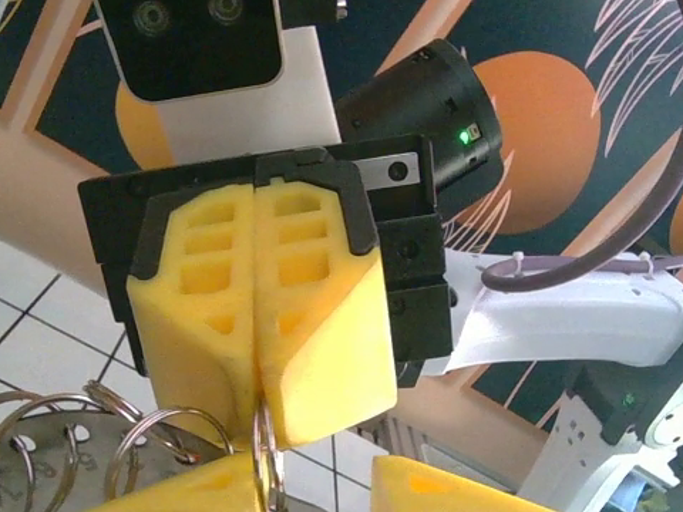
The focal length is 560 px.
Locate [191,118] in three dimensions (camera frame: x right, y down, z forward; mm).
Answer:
(-44, -40, 162)

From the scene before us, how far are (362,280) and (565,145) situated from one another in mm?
690

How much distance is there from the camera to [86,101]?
66.1 centimetres

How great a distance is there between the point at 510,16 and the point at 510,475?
0.715 m

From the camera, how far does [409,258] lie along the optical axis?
6.71 inches

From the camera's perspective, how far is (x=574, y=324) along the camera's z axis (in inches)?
13.13

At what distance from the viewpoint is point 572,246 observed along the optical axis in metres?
0.782

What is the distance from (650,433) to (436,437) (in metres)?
0.559

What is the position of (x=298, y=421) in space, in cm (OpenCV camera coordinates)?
(-0.7, 2.7, 9.1)

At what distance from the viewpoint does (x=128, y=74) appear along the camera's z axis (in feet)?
0.467

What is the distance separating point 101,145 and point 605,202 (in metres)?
0.650

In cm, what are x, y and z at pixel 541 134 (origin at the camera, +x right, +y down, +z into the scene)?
(24.6, -15.0, 71.3)

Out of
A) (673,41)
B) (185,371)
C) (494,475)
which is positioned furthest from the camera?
(494,475)

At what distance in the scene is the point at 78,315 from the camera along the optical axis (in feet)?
2.038

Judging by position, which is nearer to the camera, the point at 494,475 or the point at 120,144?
the point at 120,144

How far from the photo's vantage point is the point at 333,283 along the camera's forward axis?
0.104 metres

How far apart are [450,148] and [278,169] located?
111mm

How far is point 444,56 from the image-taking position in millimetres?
235

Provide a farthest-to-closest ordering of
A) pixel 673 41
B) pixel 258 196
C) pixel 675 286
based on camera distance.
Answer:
pixel 673 41, pixel 675 286, pixel 258 196

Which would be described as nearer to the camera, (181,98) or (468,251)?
(181,98)

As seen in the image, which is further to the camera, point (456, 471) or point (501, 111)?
point (456, 471)

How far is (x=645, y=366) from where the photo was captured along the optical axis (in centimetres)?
37.1
